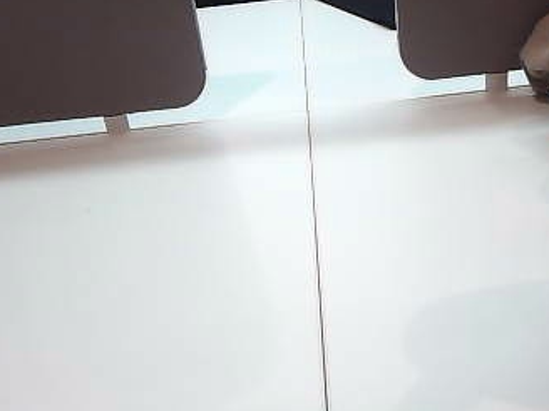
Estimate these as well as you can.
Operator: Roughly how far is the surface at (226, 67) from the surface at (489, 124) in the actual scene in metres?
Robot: 0.431
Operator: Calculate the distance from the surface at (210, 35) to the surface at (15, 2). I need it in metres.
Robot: 0.513
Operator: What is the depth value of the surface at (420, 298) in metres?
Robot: 0.442
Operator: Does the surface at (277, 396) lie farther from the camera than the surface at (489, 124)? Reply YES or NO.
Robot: NO.
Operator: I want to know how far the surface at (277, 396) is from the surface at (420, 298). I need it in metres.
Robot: 0.114
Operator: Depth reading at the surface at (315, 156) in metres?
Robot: 0.684
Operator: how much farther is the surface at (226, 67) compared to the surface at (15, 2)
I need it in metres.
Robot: 0.270
